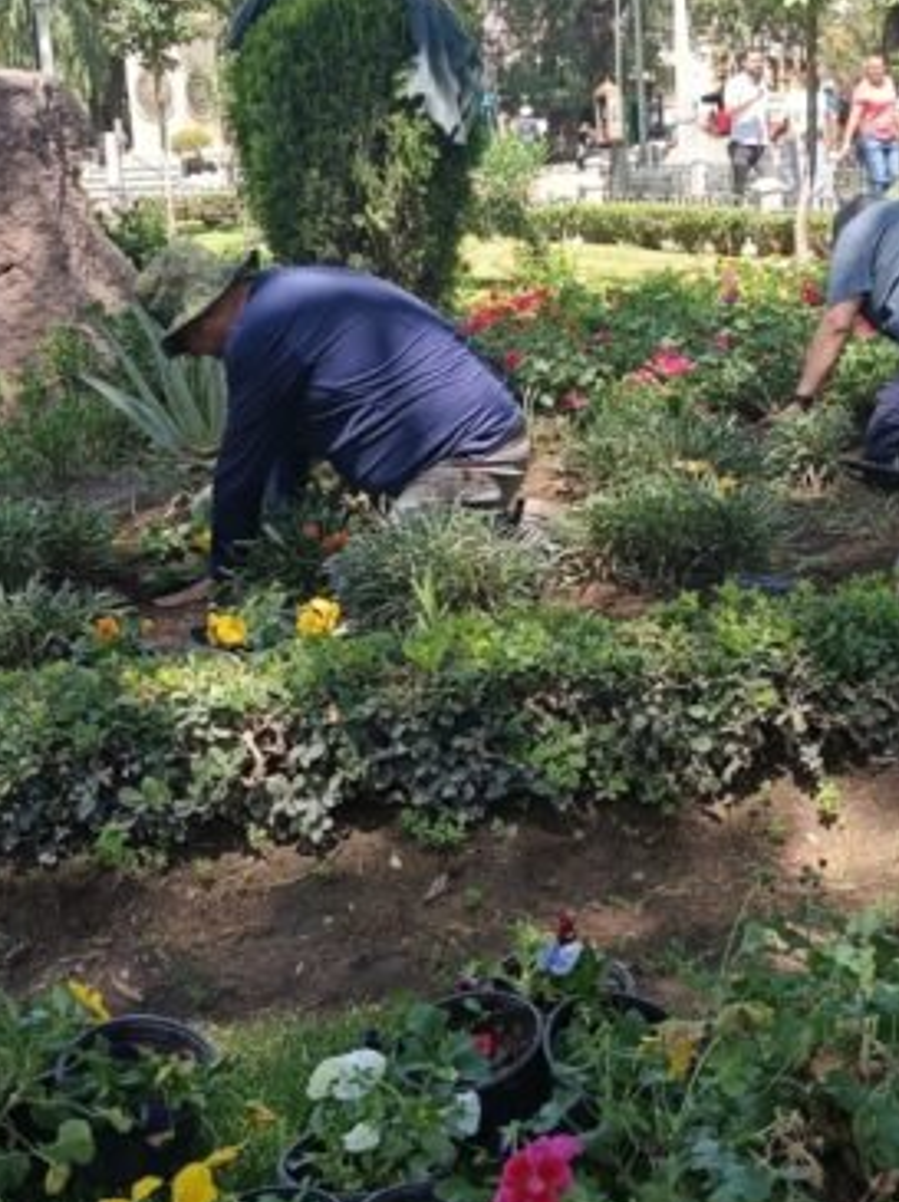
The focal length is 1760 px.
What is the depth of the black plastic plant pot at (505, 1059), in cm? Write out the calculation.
Edges: (461, 986), (505, 1128)
Actual size ~ 25.2 cm
Apparent size = sqrt((505 - 461)**2 + (1128 - 986)**2) = 149 px
Distance = focal length * actual size / apparent size = 1760 * 25.2 / 149 = 297.7 cm
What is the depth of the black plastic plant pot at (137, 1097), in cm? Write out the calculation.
Edges: (120, 1016), (120, 1191)
Actual size ~ 29.3 cm
Apparent size = 1191 - 1016 = 175 px
Distance = focal length * actual size / apparent size = 1760 * 29.3 / 175 = 294.7 cm
